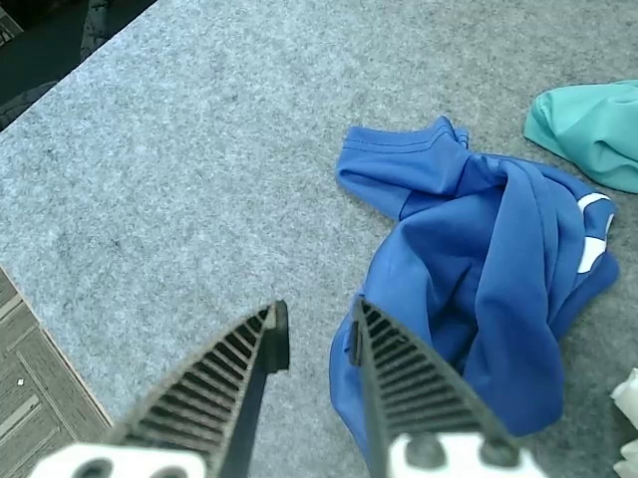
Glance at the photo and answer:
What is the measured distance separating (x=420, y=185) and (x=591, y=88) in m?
0.14

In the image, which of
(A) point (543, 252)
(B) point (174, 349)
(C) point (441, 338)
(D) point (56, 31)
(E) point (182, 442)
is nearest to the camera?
(E) point (182, 442)

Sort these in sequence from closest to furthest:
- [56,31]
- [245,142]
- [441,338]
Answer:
[441,338] < [245,142] < [56,31]

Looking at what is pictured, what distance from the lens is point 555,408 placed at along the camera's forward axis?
9.70 inches

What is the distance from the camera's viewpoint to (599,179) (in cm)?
28.8

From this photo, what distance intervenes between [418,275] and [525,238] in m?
0.05

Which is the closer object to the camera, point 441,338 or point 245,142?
point 441,338

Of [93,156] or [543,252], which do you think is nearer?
[543,252]

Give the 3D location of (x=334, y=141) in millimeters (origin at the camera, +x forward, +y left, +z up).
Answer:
(337, -12, 75)

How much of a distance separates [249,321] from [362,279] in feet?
0.62

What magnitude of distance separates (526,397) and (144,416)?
0.21 metres

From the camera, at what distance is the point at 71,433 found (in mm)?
958

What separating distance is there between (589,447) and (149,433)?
26.8 centimetres

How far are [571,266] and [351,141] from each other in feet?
0.52

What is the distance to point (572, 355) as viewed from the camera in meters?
0.27

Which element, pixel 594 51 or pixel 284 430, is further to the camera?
pixel 594 51

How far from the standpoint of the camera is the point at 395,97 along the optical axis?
0.34 meters

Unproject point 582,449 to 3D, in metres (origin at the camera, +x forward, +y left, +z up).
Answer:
(0.257, -0.152, -0.119)

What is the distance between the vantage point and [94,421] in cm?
95.7

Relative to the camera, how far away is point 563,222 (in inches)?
8.95

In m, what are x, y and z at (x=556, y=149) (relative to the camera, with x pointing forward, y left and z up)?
(0.303, -0.160, 0.061)

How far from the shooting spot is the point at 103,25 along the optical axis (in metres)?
0.56

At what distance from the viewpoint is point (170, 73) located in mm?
376
